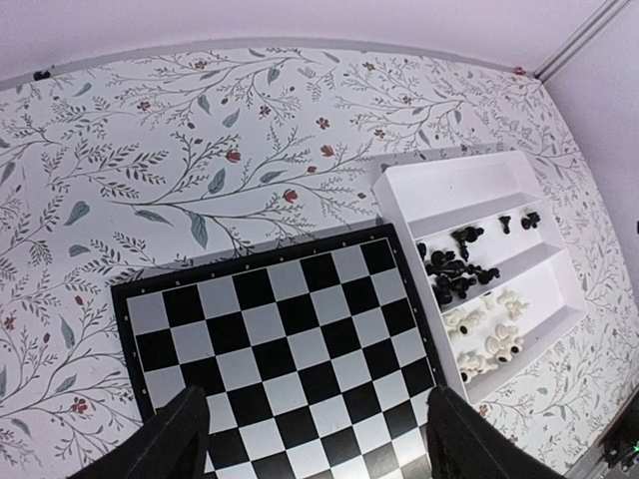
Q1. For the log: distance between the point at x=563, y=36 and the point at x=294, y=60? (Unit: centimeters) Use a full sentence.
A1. The Euclidean distance from the point at x=563, y=36 to the point at x=294, y=60 measures 62.9cm.

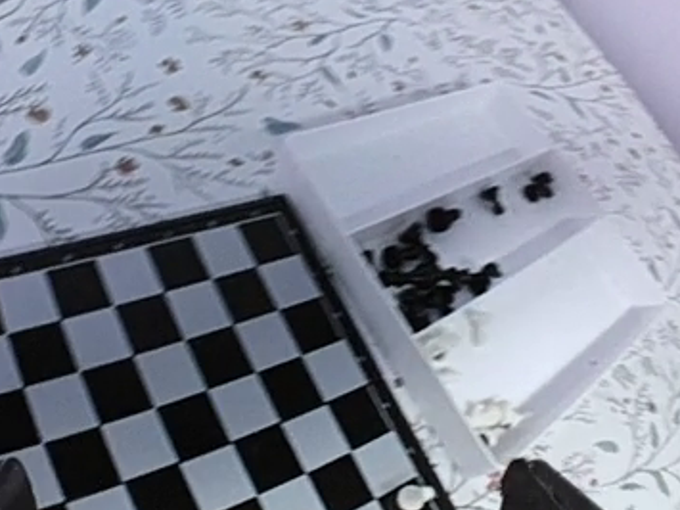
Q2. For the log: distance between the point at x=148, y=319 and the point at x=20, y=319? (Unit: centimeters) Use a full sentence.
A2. The Euclidean distance from the point at x=148, y=319 to the point at x=20, y=319 measures 7.2cm.

